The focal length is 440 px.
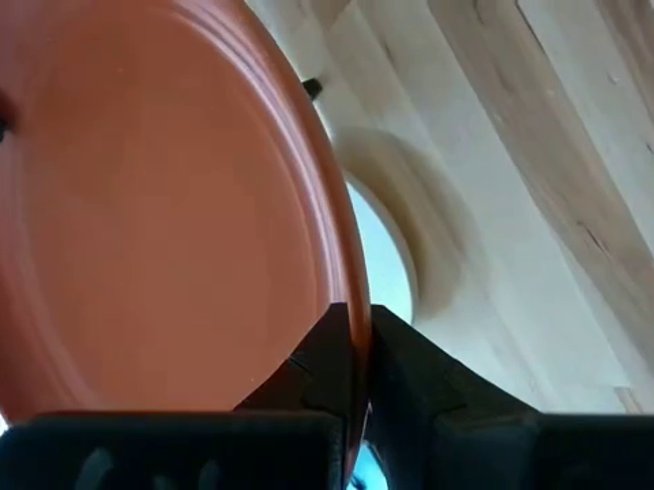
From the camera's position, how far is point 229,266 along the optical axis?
0.136 metres

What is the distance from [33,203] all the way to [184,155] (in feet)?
0.287

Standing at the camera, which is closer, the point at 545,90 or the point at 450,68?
the point at 545,90

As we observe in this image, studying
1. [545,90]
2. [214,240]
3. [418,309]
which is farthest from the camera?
[418,309]

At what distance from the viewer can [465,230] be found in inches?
12.11

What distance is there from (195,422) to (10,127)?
7.15 inches

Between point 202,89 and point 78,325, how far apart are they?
121 millimetres

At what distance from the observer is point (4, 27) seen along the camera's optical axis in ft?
0.472

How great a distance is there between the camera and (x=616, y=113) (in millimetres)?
207

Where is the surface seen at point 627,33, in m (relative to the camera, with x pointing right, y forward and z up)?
(0.130, 0.191, 0.092)

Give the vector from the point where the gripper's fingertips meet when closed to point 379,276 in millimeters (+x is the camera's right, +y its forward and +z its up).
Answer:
(38, 289, -9)

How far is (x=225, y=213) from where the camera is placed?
0.131 metres

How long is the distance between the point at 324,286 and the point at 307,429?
7.8cm

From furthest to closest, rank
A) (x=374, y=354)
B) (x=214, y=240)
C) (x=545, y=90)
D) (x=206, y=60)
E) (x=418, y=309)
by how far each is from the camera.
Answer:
(x=418, y=309) > (x=545, y=90) > (x=214, y=240) > (x=206, y=60) > (x=374, y=354)

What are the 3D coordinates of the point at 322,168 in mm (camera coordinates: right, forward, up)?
(-1, 82, 14)

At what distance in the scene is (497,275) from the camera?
304 mm

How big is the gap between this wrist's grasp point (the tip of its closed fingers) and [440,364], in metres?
0.038

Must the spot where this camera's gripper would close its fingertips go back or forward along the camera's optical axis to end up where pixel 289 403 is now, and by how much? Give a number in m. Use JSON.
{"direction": "back", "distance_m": 0.049}

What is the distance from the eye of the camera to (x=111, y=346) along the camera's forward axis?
0.575ft

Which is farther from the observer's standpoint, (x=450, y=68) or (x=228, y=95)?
(x=450, y=68)

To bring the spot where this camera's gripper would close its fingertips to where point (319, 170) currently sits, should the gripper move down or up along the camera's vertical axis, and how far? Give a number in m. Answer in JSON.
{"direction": "up", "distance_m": 0.034}

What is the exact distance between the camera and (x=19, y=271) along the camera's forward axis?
0.186 metres

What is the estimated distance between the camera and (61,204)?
171 millimetres

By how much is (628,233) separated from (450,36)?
0.472 feet

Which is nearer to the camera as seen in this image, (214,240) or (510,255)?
(214,240)

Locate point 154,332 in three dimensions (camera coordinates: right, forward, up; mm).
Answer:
(-64, 162, -33)

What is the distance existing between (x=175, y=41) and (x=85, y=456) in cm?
11.3
